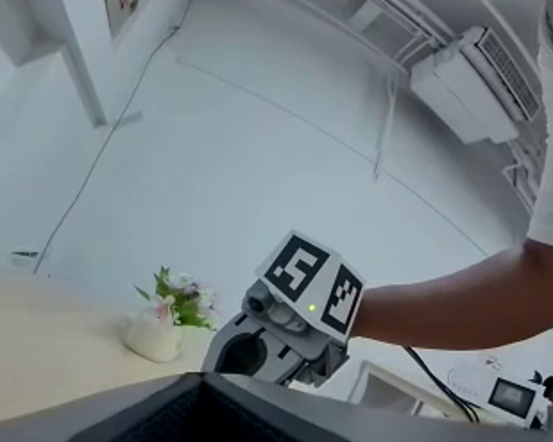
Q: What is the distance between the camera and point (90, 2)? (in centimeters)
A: 65.7 cm
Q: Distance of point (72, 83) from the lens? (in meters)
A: 0.856 m
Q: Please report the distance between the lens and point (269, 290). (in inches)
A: 9.8 in
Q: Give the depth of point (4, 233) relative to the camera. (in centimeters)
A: 75.5 cm
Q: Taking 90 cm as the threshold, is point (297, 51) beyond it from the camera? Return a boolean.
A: True
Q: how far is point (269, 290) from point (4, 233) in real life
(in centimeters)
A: 121.9 cm
